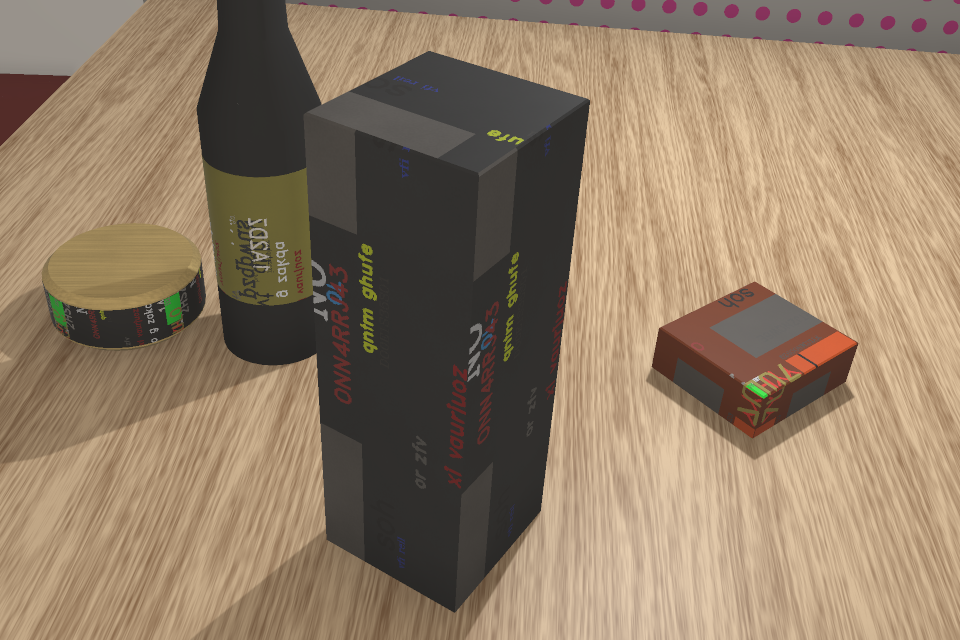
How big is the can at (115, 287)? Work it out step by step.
Actual size ≈ 8.2 cm
Opposite edges: (46, 296), (203, 277)
Size in the image = √((203 − 46)² + (296 − 277)²) = 158 px
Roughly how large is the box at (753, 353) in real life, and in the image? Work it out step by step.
Actual size ≈ 8.0 cm
Opposite edges: (693, 311), (816, 398)
Size in the image = √((816 − 693)² + (398 − 311)²) = 151 px
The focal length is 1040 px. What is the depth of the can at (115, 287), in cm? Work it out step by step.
Depth = focal length × actual size ÷ size in the image = 1040 × 8.2 ÷ 158 = 54.0 cm
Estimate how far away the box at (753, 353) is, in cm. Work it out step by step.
Depth = focal length × actual size ÷ size in the image = 1040 × 8.0 ÷ 151 = 55.1 cm
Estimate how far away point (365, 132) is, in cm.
33.3
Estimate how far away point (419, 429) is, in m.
0.389
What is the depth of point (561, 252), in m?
0.392
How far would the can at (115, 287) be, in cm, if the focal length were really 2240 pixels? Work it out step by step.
Depth = focal length × actual size ÷ size in the image = 2240 × 8.2 ÷ 158 = 116.3 cm
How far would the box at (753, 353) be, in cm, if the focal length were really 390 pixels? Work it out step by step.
Depth = focal length × actual size ÷ size in the image = 390 × 8.0 ÷ 151 = 20.7 cm
